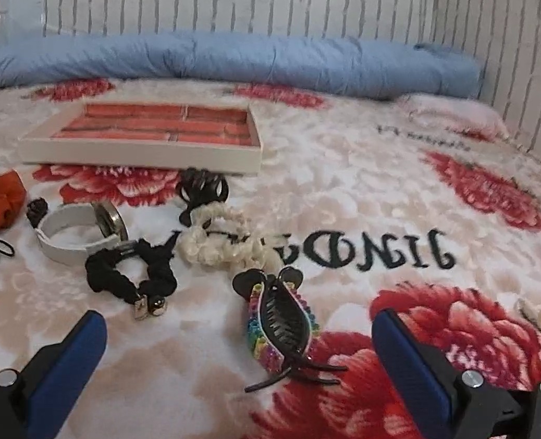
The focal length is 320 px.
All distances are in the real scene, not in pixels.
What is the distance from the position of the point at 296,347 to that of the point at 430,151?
1.911 feet

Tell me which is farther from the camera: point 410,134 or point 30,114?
point 410,134

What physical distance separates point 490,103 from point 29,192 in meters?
1.317

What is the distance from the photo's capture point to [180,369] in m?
0.154

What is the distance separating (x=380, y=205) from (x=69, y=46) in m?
1.074

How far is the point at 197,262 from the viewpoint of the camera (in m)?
0.221

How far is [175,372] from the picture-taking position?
15.1cm

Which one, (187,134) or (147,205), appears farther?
(187,134)

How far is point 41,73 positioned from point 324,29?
114.0 cm

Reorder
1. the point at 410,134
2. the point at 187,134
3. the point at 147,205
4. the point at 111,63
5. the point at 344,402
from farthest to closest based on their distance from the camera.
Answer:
the point at 111,63
the point at 410,134
the point at 187,134
the point at 147,205
the point at 344,402

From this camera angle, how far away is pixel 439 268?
0.882ft

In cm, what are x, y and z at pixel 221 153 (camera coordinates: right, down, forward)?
(-5.6, -7.8, 36.8)

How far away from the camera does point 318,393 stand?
15.2cm

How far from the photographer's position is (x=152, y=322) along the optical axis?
0.179m

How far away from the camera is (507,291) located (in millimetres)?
245

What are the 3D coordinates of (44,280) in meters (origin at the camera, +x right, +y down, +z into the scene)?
(-0.164, 0.046, 0.189)

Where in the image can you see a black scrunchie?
(133,273)

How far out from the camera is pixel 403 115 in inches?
34.15

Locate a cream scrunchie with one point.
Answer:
[221,239]
